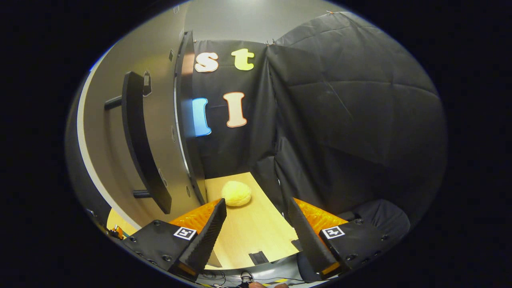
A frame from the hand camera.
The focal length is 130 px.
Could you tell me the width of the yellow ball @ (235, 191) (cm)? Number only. 15.4
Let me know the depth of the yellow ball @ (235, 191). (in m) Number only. 0.619
